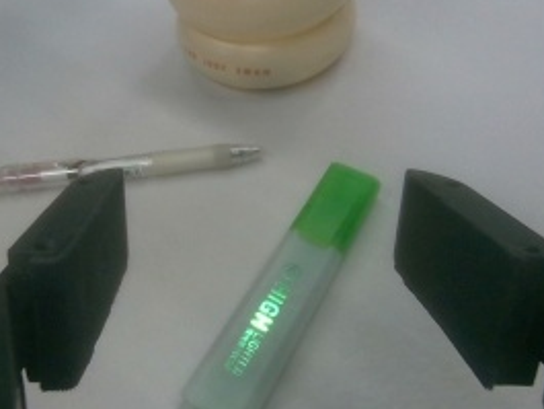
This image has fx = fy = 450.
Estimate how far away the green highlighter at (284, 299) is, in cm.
16.1
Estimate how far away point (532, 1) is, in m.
0.266
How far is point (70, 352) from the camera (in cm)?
7.0
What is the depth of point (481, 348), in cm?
7.4
